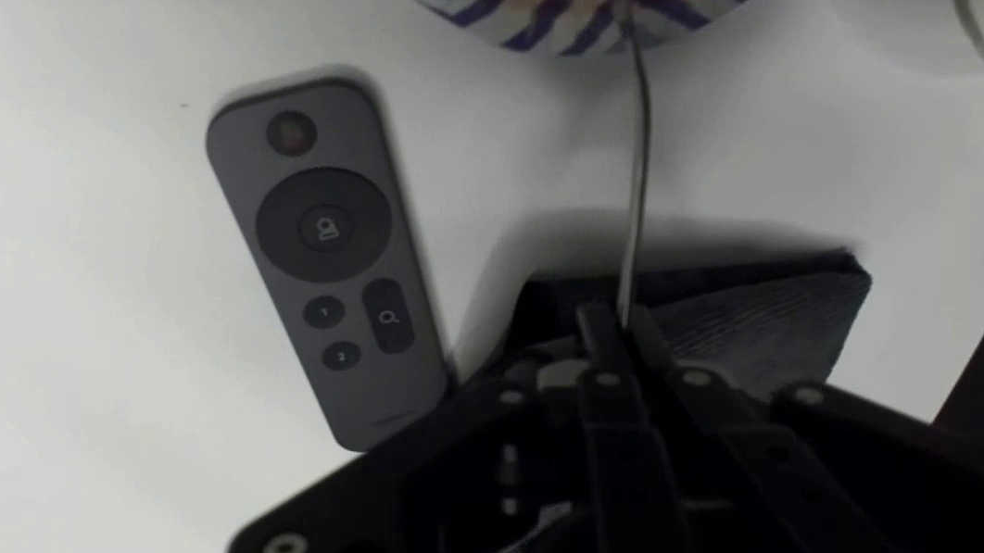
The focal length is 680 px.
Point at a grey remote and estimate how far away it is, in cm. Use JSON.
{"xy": [297, 142], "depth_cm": 18.5}
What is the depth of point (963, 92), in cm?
24.6
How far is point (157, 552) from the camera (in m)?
0.269
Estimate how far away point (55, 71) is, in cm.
16.6
